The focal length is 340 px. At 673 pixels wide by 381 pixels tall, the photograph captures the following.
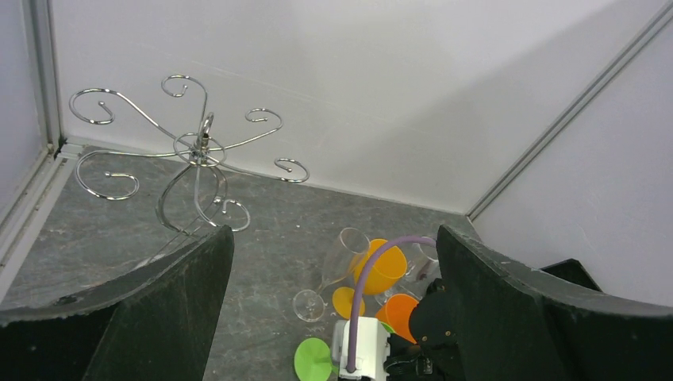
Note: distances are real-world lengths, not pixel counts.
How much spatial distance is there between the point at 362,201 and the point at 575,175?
0.583m

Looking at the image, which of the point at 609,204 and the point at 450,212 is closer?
the point at 609,204

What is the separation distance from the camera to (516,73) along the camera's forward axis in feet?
2.777

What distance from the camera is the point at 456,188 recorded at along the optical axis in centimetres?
110.6

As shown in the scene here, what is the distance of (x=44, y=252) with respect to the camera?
21.18 inches

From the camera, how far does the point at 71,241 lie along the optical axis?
1.860 ft

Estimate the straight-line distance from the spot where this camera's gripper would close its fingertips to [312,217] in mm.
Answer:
705

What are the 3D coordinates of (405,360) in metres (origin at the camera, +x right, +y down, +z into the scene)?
(0.067, 0.179, 0.361)

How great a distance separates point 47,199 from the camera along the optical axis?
0.603 m

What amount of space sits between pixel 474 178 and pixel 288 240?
0.647 metres

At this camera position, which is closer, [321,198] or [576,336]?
[576,336]

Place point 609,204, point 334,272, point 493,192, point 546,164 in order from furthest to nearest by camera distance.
point 493,192 > point 546,164 > point 609,204 > point 334,272

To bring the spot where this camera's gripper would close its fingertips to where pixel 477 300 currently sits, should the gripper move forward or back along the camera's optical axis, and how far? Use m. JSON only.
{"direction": "back", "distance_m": 0.042}

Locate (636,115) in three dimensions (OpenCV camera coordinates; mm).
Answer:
(706, -183, 815)

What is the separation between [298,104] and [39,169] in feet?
1.741

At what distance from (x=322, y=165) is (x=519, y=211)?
0.626 metres

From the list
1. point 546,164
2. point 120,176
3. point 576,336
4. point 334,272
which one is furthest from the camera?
point 546,164

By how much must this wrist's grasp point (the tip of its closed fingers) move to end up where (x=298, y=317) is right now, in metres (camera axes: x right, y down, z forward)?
(-0.079, 0.219, 0.494)

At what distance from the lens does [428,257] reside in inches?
25.57

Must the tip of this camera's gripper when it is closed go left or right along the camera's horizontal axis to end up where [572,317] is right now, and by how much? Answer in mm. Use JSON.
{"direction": "right", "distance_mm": 45}

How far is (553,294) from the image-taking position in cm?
7.7

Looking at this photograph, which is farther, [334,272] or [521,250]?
[521,250]

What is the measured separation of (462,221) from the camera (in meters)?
1.145

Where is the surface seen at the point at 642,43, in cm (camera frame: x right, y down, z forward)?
(72.6, -35.8, 82.1)

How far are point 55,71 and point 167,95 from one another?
0.625 feet

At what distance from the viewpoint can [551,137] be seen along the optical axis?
0.988 m

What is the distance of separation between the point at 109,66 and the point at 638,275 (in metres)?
1.199
